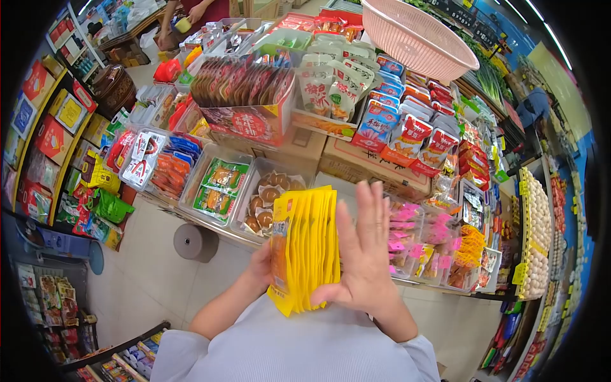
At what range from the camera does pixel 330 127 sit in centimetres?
38.8

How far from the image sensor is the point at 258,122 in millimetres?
341

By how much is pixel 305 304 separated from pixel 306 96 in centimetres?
36.5

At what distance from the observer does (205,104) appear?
12.98 inches

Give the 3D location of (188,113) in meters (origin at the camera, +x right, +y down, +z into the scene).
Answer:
(-0.366, -0.258, 0.520)

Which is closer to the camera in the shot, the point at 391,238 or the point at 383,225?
the point at 383,225

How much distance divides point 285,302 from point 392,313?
0.156 metres

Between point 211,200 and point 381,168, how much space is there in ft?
1.475

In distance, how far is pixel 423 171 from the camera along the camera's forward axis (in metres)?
0.399

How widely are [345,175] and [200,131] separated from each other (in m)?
0.459

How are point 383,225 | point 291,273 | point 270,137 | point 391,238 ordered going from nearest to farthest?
point 383,225 → point 291,273 → point 270,137 → point 391,238

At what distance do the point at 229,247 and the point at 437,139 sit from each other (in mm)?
1216

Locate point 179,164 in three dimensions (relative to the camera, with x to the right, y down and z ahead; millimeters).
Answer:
(-323, -75, 443)

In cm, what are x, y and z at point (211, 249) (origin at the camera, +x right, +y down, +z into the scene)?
(-60.6, 37.9, 118.6)

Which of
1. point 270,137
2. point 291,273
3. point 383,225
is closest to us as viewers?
point 383,225

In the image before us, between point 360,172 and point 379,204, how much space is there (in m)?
0.240

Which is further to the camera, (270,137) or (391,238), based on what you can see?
(391,238)

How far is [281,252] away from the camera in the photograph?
0.925 ft

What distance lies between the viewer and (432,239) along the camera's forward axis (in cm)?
45.7

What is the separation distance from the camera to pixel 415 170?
0.411 meters

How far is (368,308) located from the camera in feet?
0.653

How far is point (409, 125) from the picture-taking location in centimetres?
32.9
